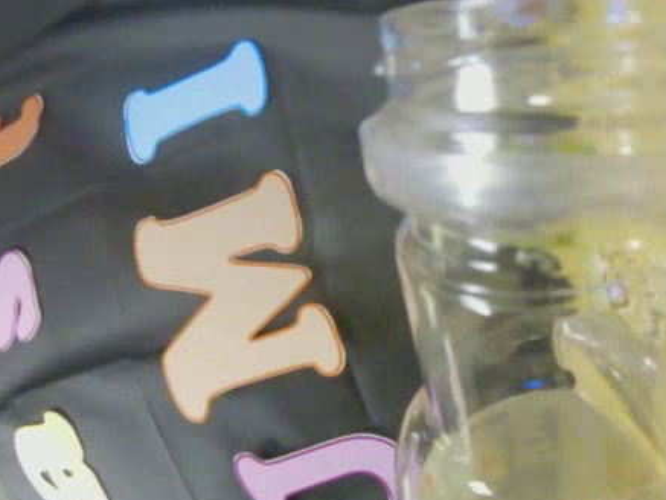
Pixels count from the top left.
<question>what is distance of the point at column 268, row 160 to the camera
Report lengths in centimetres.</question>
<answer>82.7 centimetres</answer>
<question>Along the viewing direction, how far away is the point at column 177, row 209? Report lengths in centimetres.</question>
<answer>85.6 centimetres</answer>
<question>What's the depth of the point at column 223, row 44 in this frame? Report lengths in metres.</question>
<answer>0.897 metres</answer>
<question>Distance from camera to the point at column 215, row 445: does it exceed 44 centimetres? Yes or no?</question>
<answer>yes</answer>
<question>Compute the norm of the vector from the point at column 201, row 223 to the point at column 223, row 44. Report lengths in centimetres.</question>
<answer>39.8 centimetres</answer>
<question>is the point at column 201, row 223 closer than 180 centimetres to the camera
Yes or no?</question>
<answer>yes</answer>
